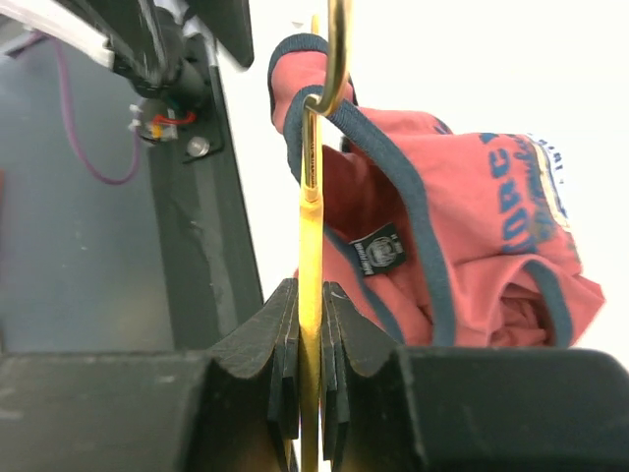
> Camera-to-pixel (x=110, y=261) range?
55.3 cm
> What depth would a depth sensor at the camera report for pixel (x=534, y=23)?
43.4 cm
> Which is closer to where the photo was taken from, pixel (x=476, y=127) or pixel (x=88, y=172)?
Pixel (x=476, y=127)
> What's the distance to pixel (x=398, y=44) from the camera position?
48.0 cm
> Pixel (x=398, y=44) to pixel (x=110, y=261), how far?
48.9 cm
